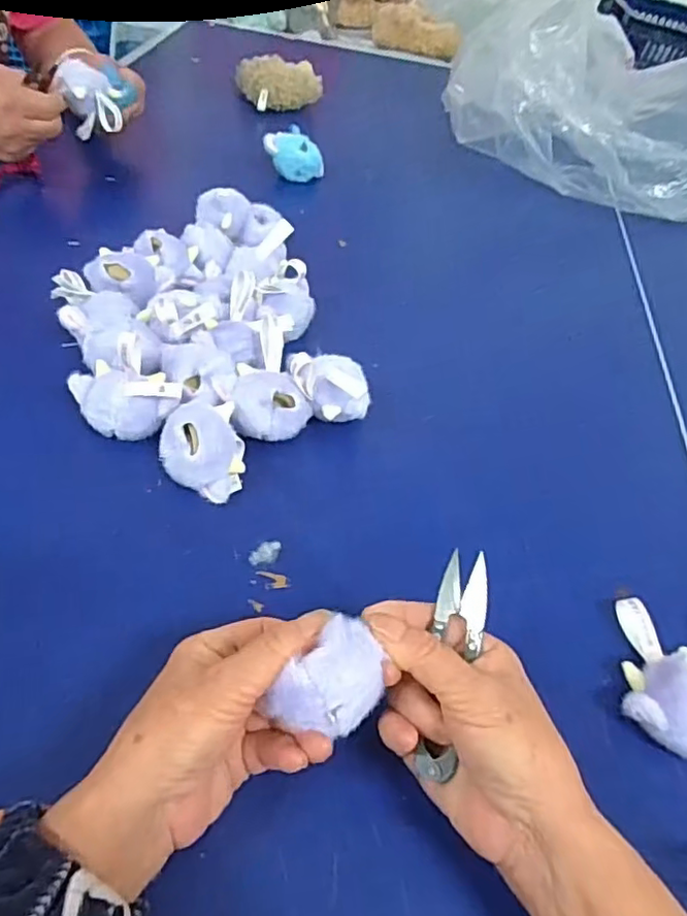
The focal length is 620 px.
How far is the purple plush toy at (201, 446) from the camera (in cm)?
43.0
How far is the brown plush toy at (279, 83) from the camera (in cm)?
91.1
